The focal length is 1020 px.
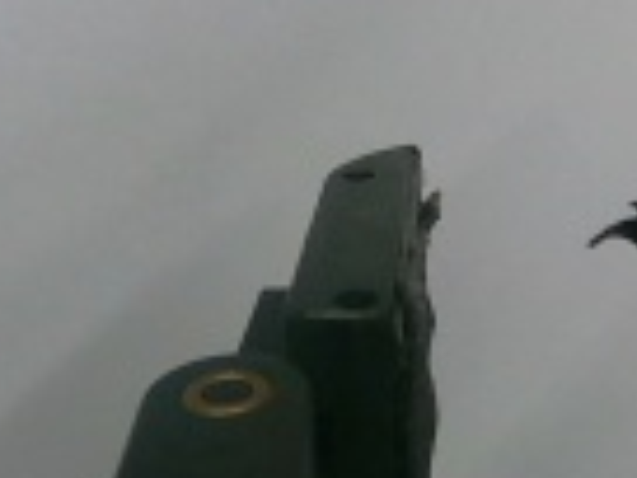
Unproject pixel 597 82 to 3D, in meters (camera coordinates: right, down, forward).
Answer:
(0.049, -0.028, 0.176)

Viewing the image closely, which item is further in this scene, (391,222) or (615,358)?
(615,358)

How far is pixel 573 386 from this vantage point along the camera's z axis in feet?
0.515

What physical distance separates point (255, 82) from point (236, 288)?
3.6 centimetres

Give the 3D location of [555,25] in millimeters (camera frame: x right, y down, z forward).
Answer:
(43, -38, 179)

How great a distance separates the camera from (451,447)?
153 mm

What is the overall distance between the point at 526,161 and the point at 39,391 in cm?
8.4

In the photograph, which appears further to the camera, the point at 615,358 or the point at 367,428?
the point at 615,358

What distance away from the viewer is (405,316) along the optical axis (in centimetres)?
8.5

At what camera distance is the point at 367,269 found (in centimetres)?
8.6

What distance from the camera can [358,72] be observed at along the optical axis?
0.174 meters

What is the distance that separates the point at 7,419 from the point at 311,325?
3.40 inches

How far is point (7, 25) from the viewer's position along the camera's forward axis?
174 millimetres

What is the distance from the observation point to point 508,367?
157mm

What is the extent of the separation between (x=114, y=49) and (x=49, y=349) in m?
0.051

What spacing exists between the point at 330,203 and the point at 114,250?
0.232 feet

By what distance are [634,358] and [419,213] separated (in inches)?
2.83

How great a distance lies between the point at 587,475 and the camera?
0.152 meters

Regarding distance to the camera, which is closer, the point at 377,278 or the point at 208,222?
the point at 377,278

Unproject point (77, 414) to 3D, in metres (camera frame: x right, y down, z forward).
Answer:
(-0.034, 0.025, 0.153)

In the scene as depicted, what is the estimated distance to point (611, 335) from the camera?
16.0cm
